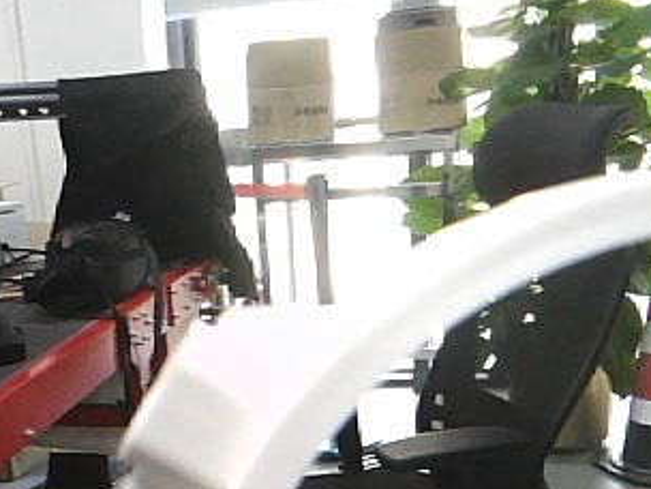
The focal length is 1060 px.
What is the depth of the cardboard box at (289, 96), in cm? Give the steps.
True span ~ 26.8 cm
Edges: (288, 42), (291, 140)
Span in pixels = sqrt((291 - 288)**2 + (140 - 42)**2) = 98 px
Depth = focal length * true span / span in pixels = 1060 * 26.8 / 98 = 289.9 cm
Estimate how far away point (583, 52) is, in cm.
273.9
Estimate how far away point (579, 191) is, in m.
0.090
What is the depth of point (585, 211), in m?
0.081
